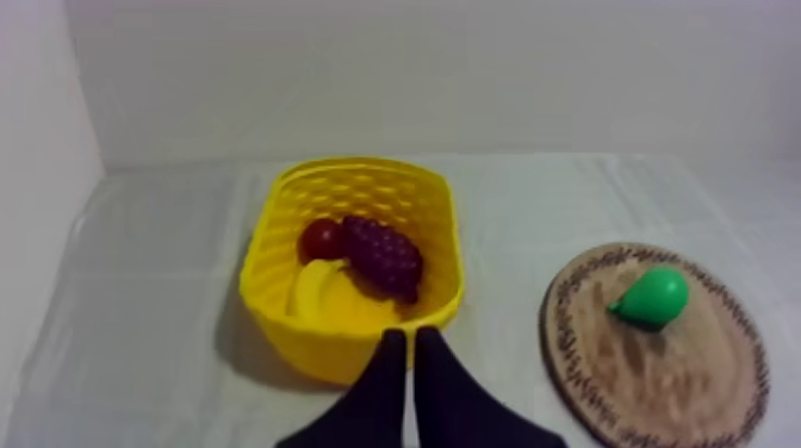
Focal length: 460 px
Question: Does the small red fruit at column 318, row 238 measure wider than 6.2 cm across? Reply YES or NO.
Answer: NO

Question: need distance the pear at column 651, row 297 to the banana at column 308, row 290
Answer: 37.9 cm

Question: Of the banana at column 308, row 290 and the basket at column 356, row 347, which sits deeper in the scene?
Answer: the banana

